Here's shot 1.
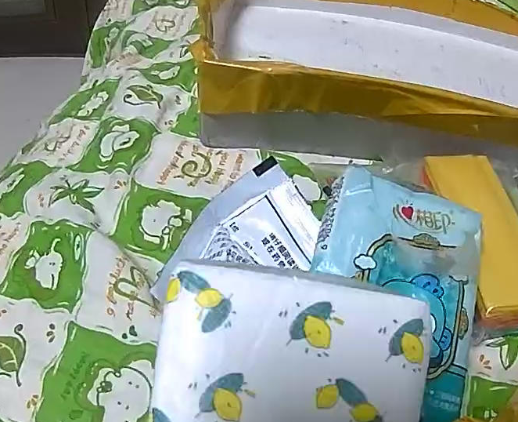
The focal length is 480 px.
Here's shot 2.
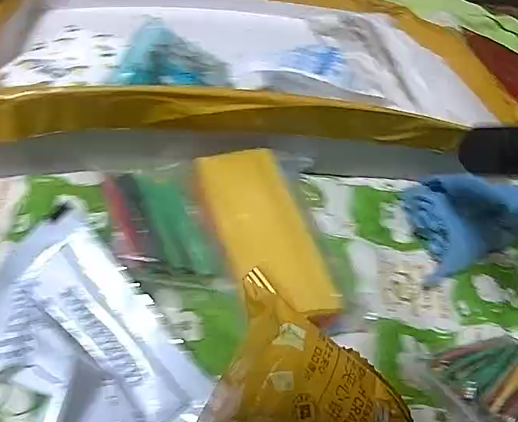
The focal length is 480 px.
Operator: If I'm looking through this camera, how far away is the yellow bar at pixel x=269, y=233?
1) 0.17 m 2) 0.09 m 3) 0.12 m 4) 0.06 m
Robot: 1
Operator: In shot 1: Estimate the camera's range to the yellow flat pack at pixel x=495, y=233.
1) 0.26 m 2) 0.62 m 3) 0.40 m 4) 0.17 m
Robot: 4
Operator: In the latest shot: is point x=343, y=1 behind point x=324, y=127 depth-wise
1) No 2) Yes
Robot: 2
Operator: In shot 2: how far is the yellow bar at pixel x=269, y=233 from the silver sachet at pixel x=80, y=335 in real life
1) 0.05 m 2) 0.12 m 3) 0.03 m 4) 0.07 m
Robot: 4
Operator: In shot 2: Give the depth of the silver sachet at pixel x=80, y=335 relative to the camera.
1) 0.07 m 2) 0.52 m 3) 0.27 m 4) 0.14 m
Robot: 4
